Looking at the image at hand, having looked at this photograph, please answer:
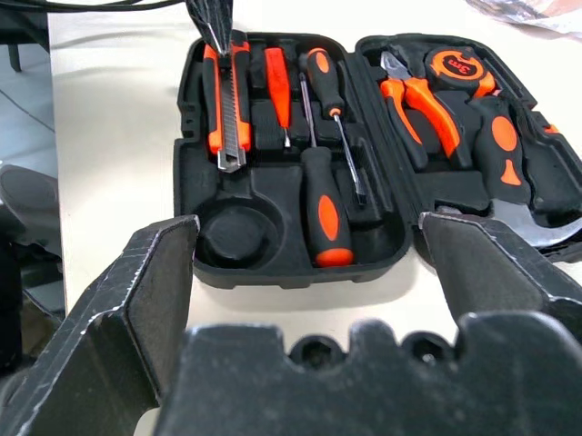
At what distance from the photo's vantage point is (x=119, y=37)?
0.35 meters

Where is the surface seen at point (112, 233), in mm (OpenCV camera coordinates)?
(-112, 11, 228)

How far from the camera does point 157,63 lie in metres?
0.33

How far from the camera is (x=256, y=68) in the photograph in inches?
12.04

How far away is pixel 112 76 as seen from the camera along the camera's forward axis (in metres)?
0.32

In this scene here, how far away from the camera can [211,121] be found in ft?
0.84

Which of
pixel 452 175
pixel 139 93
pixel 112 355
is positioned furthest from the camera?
pixel 139 93

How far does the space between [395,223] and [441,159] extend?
0.08 metres

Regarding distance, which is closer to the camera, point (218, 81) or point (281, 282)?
point (281, 282)

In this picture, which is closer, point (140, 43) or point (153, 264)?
point (153, 264)

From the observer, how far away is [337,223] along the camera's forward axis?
0.711ft

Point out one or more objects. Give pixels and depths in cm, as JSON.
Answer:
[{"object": "utility knife", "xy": [226, 99], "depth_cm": 26.9}, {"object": "thin red screwdriver", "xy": [276, 83], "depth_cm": 29.3}]

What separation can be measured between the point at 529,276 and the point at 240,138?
213mm

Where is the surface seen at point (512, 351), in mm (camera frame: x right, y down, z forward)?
(29, 18, 47)

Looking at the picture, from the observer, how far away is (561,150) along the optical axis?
0.884ft

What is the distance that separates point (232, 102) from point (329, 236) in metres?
0.13

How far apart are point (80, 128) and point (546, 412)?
0.32m

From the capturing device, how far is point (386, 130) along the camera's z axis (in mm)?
267
